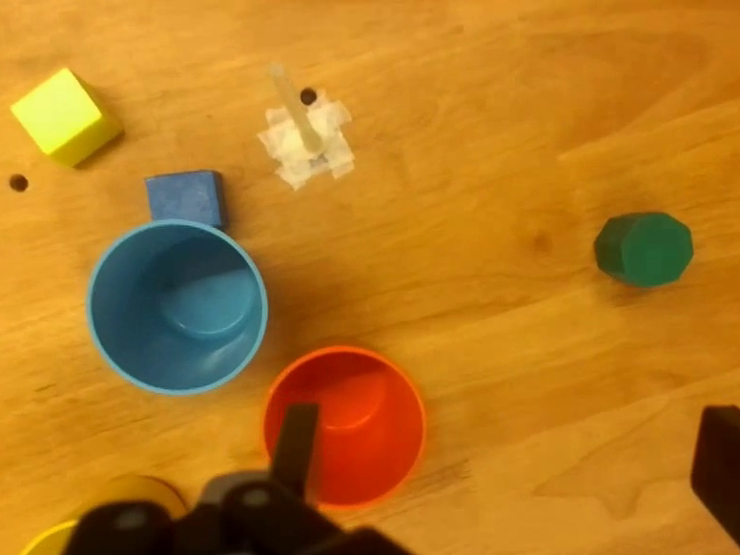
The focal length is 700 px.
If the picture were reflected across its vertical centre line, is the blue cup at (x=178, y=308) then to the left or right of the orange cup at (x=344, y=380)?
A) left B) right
B
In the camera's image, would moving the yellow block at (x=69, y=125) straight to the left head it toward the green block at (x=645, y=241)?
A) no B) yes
A
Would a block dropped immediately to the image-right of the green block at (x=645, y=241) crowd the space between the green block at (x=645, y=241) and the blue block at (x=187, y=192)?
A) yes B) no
B
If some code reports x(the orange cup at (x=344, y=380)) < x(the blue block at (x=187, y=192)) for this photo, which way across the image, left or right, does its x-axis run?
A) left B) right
A
